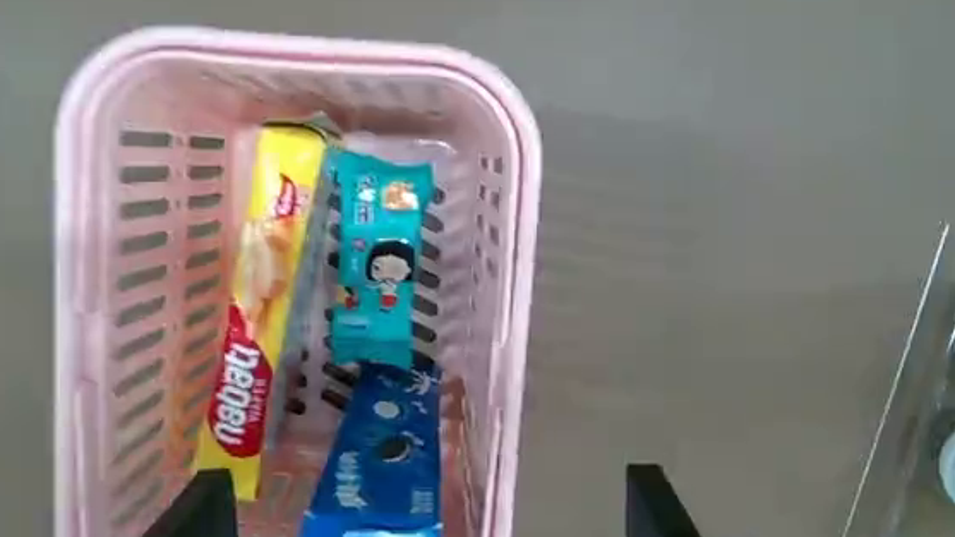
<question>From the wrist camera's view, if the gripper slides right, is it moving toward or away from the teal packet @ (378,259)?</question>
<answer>away from</answer>
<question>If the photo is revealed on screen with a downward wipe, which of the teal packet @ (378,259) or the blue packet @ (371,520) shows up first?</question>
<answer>the teal packet</answer>
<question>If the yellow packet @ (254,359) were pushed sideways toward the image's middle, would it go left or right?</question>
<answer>right</answer>
